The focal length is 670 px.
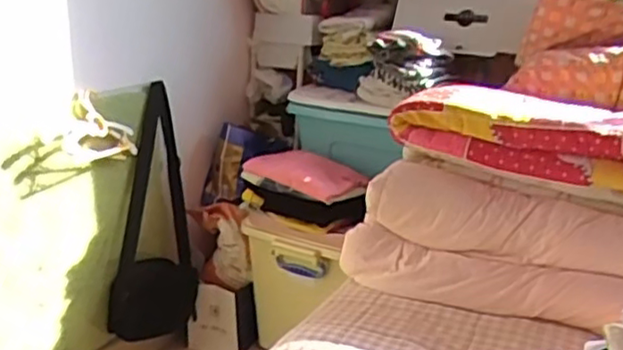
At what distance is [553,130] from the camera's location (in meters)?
1.01

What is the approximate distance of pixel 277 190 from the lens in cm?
167.8

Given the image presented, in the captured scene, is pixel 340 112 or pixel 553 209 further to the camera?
pixel 340 112

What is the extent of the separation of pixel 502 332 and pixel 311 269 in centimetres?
74.6

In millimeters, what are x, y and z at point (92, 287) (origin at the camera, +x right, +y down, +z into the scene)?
(-539, 276, 1638)

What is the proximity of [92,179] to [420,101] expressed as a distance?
0.83 metres

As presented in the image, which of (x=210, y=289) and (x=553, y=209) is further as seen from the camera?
(x=210, y=289)

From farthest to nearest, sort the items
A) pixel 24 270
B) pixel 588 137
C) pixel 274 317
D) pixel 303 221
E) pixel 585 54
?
pixel 274 317, pixel 303 221, pixel 24 270, pixel 585 54, pixel 588 137

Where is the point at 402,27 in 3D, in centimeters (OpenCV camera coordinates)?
(21.5, -34.8, 156.7)

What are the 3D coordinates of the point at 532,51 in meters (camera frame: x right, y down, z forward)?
(0.434, -0.243, 1.309)

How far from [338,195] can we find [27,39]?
0.78 metres

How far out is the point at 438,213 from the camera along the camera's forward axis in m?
1.14

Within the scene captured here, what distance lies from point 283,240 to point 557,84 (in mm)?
788

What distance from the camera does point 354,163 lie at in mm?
1823

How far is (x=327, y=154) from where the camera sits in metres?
1.83

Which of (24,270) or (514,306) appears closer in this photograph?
(514,306)

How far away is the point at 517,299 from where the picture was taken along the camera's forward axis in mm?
1025

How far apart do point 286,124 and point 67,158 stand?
2.333ft

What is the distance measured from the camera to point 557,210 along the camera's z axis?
1041 millimetres

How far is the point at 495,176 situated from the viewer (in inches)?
43.54

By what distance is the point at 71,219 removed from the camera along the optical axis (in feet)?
5.07

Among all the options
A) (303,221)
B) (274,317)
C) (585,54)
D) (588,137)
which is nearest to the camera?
(588,137)

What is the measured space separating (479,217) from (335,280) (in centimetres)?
63.2
